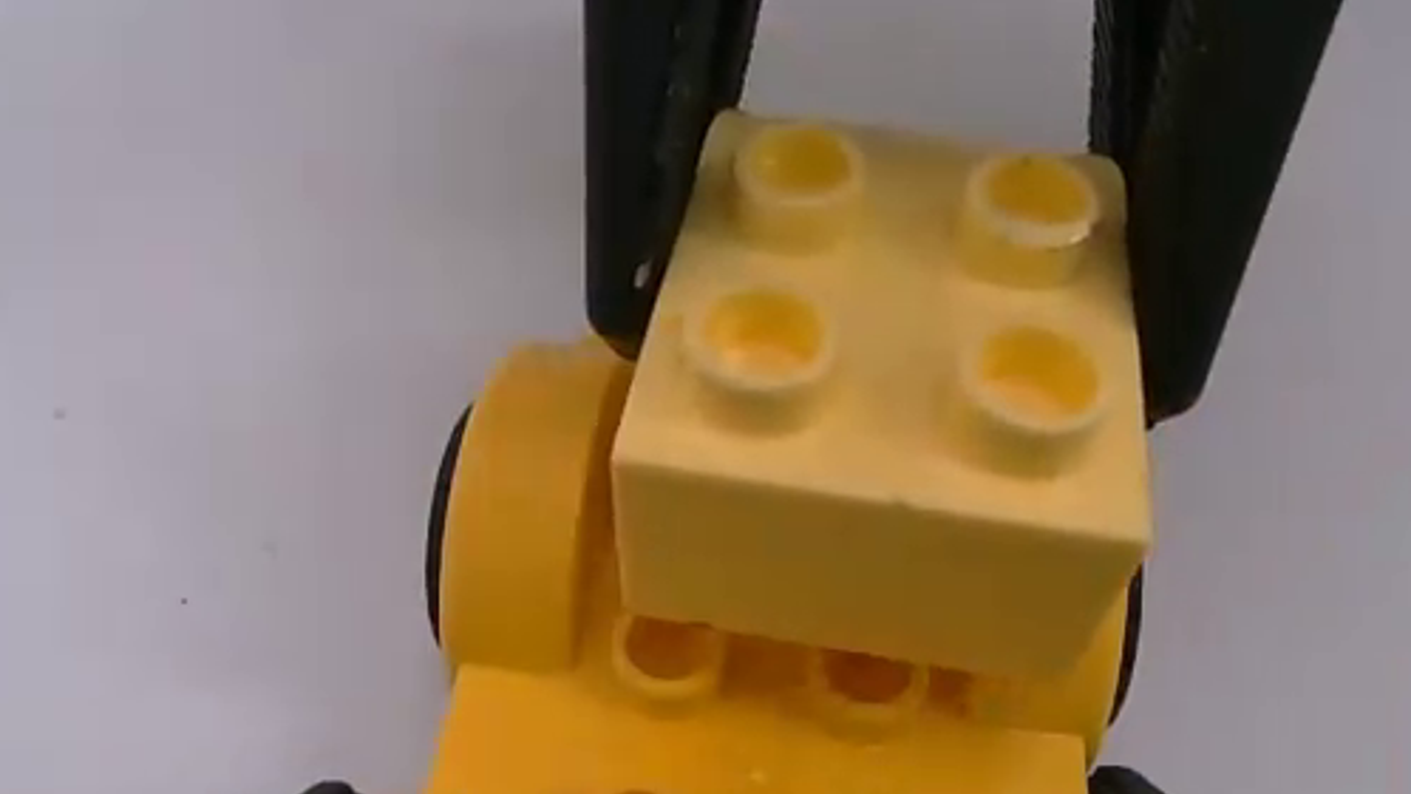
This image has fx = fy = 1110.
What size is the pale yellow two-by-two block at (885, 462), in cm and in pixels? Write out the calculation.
True size ≈ 3.9 cm
Opposite edges: (862, 651), (927, 136)
Size in pixels = sqrt((927 - 862)^2 + (651 - 136)^2) = 519 px
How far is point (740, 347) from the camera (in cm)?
7.2
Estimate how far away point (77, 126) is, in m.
0.171
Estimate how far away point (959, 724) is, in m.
0.085
